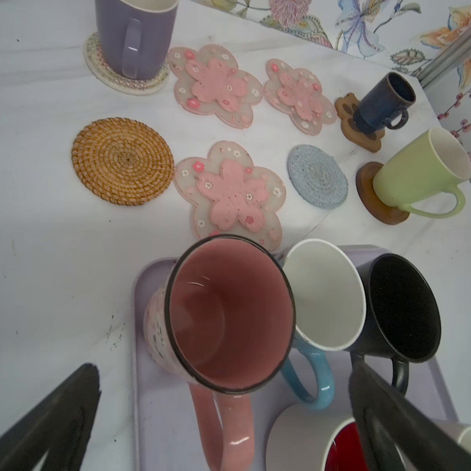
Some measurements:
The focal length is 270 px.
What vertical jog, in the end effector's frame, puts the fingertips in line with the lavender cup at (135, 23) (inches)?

up: 5.6 inches

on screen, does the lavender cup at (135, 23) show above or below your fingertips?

above

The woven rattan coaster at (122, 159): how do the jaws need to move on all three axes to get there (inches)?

left: 4.4 inches, up: 0.8 inches, forward: 9.4 inches

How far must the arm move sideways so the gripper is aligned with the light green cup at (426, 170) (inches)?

right: 11.1 inches

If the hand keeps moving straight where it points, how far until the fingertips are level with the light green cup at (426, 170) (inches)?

11.6 inches

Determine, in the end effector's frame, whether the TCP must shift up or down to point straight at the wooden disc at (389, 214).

down

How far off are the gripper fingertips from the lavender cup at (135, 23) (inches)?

12.6 inches

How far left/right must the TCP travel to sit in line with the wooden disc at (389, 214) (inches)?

right: 10.8 inches

